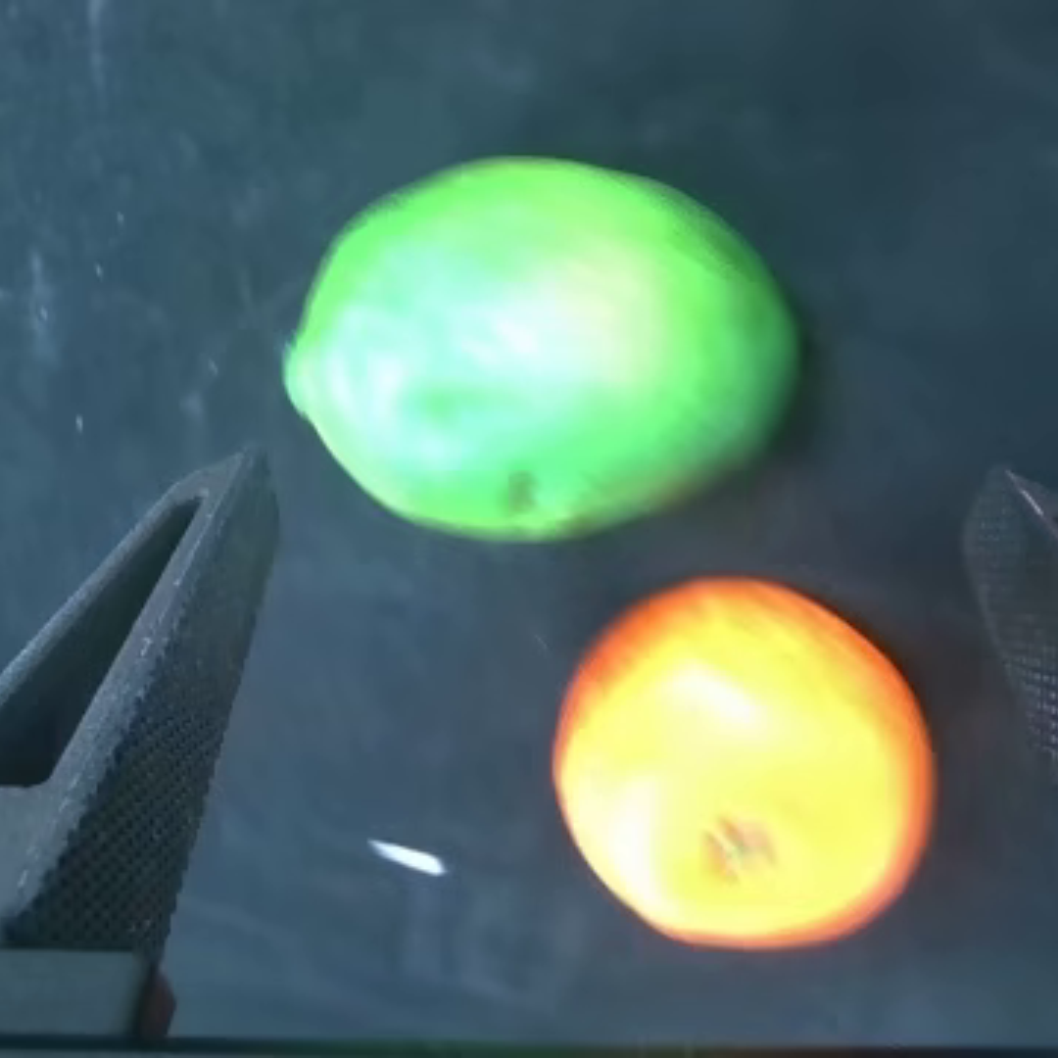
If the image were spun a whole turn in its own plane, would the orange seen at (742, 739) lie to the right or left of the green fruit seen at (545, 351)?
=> right
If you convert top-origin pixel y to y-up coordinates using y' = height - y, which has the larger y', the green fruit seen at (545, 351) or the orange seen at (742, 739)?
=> the green fruit
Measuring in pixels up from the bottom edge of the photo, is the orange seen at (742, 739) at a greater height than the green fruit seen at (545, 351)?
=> no
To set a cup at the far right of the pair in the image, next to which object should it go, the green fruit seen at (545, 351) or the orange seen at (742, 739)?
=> the orange
